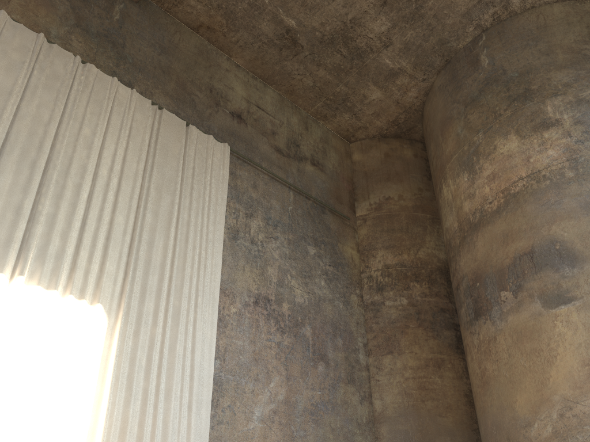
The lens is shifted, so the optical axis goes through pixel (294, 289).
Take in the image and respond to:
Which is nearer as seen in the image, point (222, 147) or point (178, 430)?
point (178, 430)

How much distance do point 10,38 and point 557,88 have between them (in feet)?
30.8

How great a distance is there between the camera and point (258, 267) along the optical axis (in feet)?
31.5

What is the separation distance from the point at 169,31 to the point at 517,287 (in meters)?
8.52

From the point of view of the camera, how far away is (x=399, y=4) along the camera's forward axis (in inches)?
417

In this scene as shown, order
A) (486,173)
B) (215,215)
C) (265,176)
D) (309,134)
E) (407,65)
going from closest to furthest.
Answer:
(215,215) < (486,173) < (265,176) < (407,65) < (309,134)

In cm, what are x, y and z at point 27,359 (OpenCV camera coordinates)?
(-320, 84, 605)

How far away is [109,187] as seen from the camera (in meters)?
7.75

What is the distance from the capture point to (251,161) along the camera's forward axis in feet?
34.5

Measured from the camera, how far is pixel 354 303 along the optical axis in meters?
11.3

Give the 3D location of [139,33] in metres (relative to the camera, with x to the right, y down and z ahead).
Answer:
(-3.03, -4.97, 9.84)

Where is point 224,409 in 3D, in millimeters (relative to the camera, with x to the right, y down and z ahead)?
(-1097, 1869, 7871)

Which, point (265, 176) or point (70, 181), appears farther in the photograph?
point (265, 176)

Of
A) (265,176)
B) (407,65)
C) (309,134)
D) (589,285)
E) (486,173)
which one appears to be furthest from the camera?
(309,134)

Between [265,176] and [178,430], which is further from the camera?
[265,176]

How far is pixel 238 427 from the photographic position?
7927 millimetres

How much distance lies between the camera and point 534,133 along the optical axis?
9.33 m

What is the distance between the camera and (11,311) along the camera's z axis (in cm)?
607

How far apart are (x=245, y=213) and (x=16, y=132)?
417 cm

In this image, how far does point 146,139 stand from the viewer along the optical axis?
8687 mm

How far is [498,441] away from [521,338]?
5.77ft

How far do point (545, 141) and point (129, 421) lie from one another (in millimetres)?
8392

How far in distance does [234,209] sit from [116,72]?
318 centimetres
